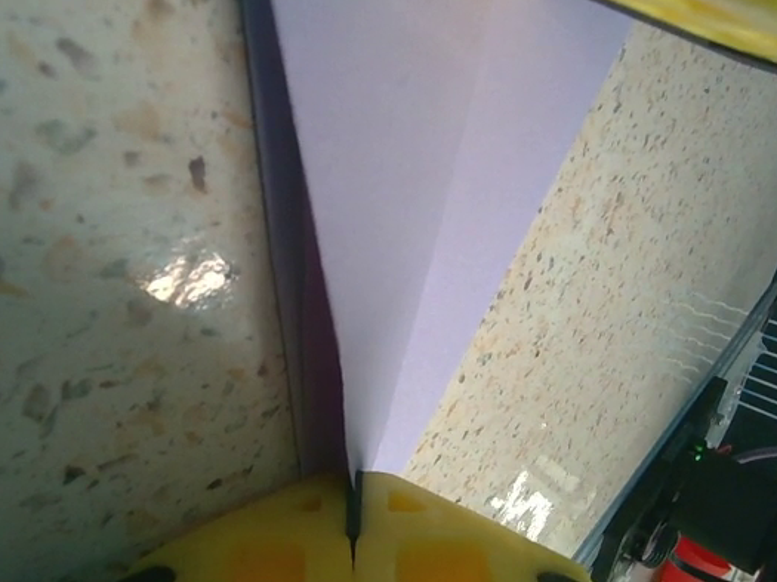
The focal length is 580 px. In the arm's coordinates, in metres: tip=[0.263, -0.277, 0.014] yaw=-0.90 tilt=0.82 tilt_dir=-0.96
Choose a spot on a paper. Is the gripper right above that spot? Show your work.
Paper: pixel (446, 71)
Going straight down, the gripper lands at: (332, 489)
Offset right in the image: about 0.021 m
Offset up in the image: about 0.064 m
Image right, in the arm's axes = (cos(yaw), sin(yaw)) = (cos(-0.90), sin(-0.90)) = (0.622, -0.783)
Image up, in the arm's axes = (-sin(yaw), cos(yaw)) = (0.783, 0.622)
Move = offset right * image right + offset up * image up = 0.021 * (0.622, -0.783) + 0.064 * (0.783, 0.622) = (0.063, 0.023) m
Target = tip + move = (0.263, -0.277) + (0.063, 0.023) = (0.326, -0.254) m
Length of the move = sqrt(0.063^2 + 0.023^2) = 0.067 m
Lined up (within 0.02 m)? 0.067 >= 0.02, so no
